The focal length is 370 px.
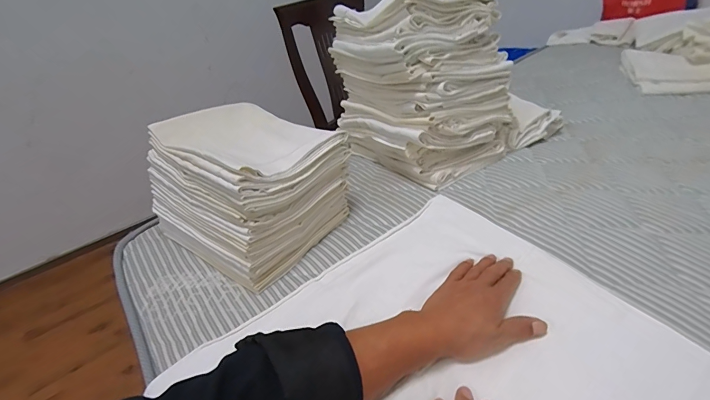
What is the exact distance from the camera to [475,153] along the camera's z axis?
69.9 centimetres

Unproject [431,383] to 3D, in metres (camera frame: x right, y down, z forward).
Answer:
(0.079, 0.189, 0.391)

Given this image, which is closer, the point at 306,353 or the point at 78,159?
the point at 306,353

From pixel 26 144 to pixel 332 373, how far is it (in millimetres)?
788

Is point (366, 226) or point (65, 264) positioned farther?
point (65, 264)

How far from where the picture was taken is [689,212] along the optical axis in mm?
569

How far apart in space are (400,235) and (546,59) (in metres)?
0.84

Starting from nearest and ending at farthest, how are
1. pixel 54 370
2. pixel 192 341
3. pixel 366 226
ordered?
1. pixel 192 341
2. pixel 366 226
3. pixel 54 370

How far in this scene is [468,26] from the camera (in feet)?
1.92

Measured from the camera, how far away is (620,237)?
1.766 ft

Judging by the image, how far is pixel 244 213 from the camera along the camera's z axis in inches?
17.90

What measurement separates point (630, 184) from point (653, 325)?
28.0 cm

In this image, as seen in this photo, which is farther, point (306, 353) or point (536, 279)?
point (536, 279)

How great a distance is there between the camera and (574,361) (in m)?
0.41

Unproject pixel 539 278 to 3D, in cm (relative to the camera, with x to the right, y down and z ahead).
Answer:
(24.3, 10.3, 49.4)

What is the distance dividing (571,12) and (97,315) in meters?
2.18

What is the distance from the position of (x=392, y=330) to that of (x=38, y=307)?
1286 millimetres

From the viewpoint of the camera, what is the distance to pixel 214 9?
38.86 inches

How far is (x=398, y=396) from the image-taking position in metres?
0.38

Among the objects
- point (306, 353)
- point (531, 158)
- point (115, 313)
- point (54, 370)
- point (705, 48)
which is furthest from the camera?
point (115, 313)

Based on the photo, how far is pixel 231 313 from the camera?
1.586ft

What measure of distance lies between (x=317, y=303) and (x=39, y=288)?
120.1 cm

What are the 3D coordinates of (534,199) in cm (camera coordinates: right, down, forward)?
(29.4, -0.1, 61.2)
